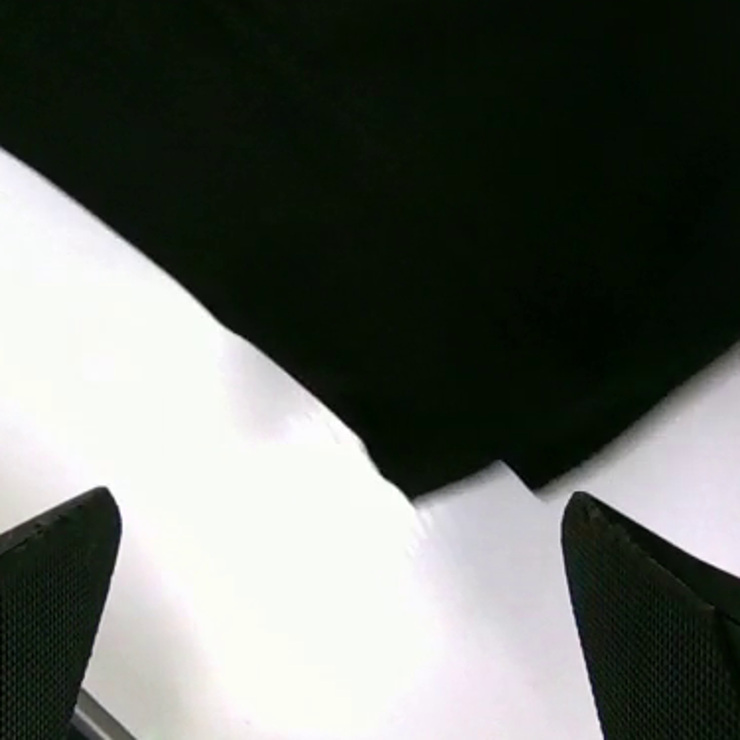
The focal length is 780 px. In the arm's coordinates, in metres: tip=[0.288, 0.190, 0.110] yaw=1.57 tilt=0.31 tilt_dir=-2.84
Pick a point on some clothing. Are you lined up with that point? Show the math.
Clothing: at (490, 184)
Spot straight below the gripper: (384, 292)
Error right in the image ≈ 0.029 m
Error up in the image ≈ 0.033 m
Image right, in the arm's axes = (cos(yaw), sin(yaw)) = (cos(1.57), sin(1.57)) = (0.001, 1.000)
Image up, in the arm's axes = (-sin(yaw), cos(yaw)) = (-1.000, 0.001)
Move = error right × image right + error up × image up = 0.029 × (0.001, 1.000) + 0.033 × (-1.000, 0.001) = (-0.033, 0.029) m
Target = tip + move = (0.288, 0.190) + (-0.033, 0.029) = (0.255, 0.219) m
Length of the move = √((-0.033)² + 0.029²) = 0.044 m
Lined up (within 0.02 m)? 0.044 ≥ 0.02, so no
